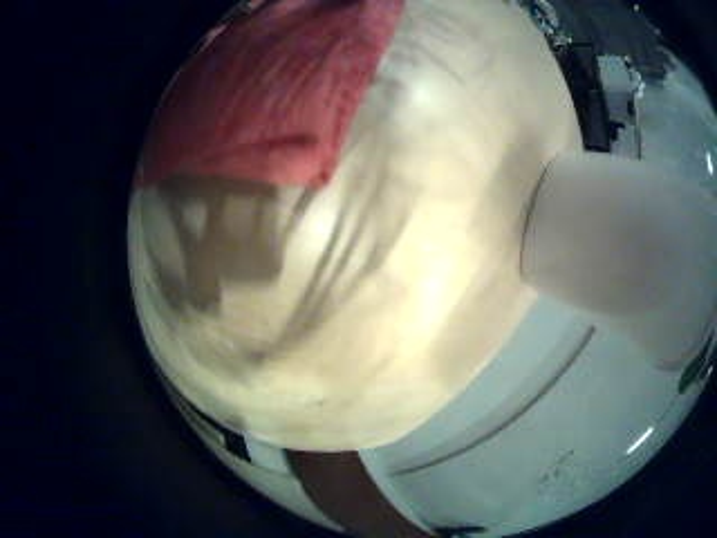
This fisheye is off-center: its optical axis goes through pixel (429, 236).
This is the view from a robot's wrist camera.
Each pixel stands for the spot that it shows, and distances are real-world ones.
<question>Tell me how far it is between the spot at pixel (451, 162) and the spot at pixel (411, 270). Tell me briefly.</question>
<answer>~61 mm</answer>
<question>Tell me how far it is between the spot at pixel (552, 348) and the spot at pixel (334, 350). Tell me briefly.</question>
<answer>~704 mm</answer>
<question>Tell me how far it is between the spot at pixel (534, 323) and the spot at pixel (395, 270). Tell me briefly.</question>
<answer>~684 mm</answer>
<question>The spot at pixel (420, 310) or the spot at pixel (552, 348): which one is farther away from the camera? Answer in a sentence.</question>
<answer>The farther one is the spot at pixel (552, 348).</answer>
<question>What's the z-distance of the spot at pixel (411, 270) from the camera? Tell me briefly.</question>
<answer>91 mm or so.</answer>
